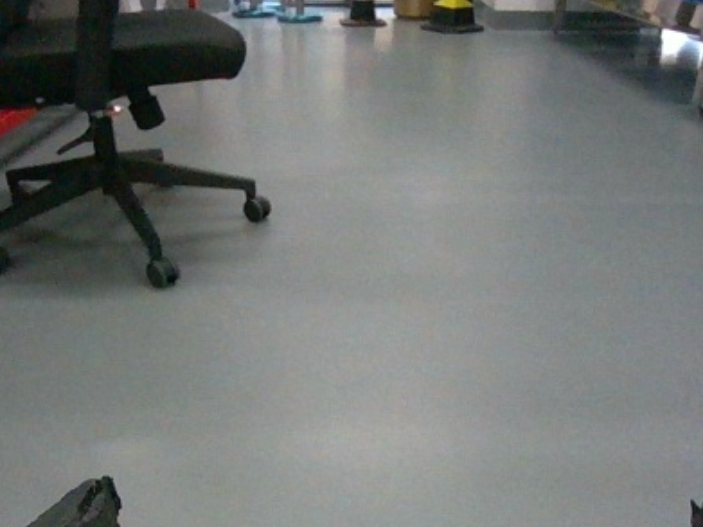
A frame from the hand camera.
- viewer distance to the surface at <17, 51>: 4 ft
- distance camera to the surface at <88, 268>: 5 ft
- the surface at <56, 195> observed depth: 5 ft
- camera range to the surface at <142, 101>: 5 ft
- the surface at <150, 234> depth estimate: 5 ft
